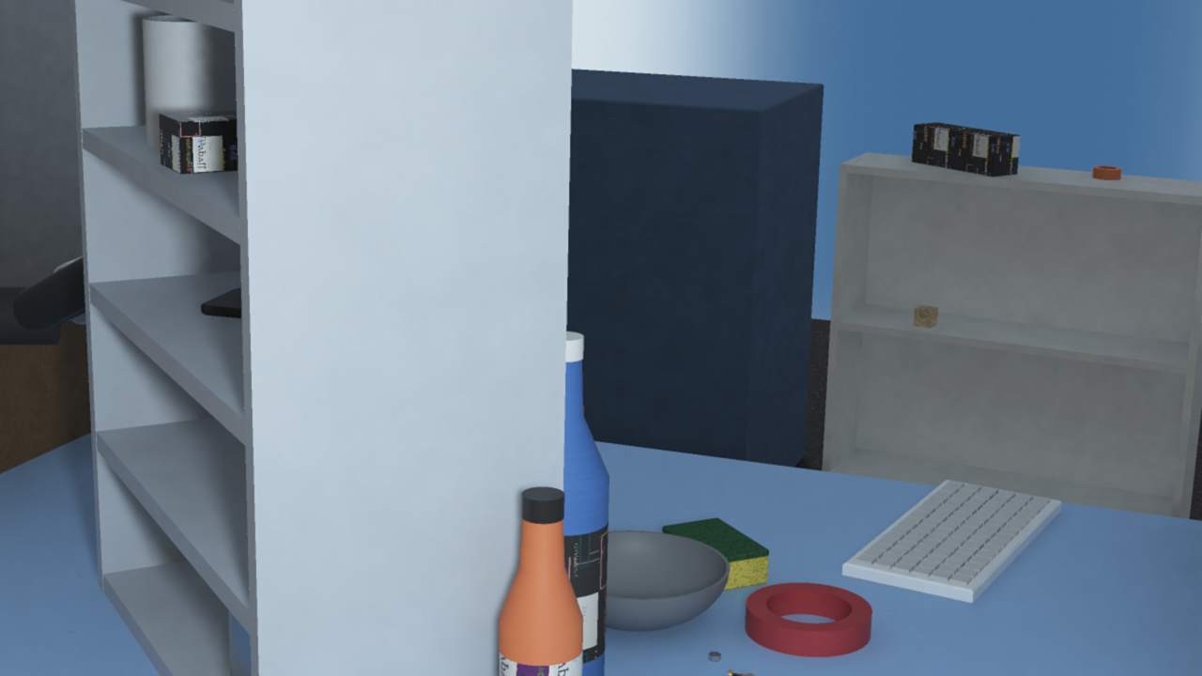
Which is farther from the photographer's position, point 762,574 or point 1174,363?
point 1174,363

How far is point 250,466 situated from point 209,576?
0.525 ft

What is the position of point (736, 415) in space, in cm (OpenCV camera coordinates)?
(30.2, 17.2, 400.3)

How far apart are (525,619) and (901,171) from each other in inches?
86.66

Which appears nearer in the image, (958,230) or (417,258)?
(417,258)

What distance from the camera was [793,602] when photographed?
1.642 metres

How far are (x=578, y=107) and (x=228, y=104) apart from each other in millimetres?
2547

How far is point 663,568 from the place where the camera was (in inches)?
66.63

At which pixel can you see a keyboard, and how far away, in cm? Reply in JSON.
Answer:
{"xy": [953, 541], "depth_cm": 179.2}

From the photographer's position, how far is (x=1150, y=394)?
11.071 feet

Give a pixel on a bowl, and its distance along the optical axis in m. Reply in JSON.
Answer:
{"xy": [660, 576], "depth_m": 1.688}

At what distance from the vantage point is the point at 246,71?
112.7 centimetres

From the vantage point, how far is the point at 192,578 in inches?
64.88

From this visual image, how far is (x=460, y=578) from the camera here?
50.56 inches

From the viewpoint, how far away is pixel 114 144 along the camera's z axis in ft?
4.814

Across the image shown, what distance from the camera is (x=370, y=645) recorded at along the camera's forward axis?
1262 mm

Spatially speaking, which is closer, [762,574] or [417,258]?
[417,258]

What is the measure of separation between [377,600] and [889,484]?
892 millimetres

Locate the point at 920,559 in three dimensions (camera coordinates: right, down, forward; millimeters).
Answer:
(309, 214, 1742)
